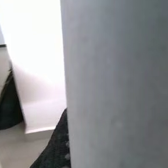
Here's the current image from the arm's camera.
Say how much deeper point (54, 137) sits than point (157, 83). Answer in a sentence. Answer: The distance from the camera to point (54, 137) exceeds that to point (157, 83) by 3.8cm.
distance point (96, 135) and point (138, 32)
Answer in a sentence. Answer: distance from point (96, 135) to point (138, 32) is roughly 2.5cm
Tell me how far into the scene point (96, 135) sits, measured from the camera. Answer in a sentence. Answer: The distance between the lens and point (96, 135) is 5.4cm.
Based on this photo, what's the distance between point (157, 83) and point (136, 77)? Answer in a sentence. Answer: The real-world distance between point (157, 83) and point (136, 77) is approximately 0.4cm.
